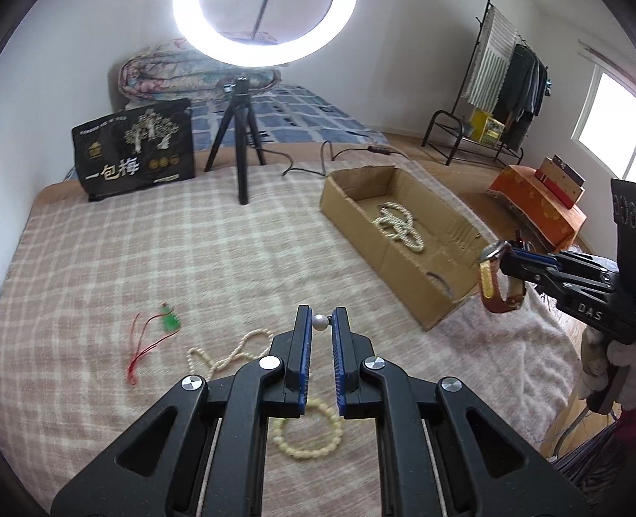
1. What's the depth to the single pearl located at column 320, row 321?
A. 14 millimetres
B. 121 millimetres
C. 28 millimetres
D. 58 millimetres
B
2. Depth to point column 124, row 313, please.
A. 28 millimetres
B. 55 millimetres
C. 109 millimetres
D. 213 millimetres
D
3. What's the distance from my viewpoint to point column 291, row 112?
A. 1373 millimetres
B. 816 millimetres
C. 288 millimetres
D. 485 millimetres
B
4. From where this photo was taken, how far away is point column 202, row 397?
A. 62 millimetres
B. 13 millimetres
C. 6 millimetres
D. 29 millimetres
A
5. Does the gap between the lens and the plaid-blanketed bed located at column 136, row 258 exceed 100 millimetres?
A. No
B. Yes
B
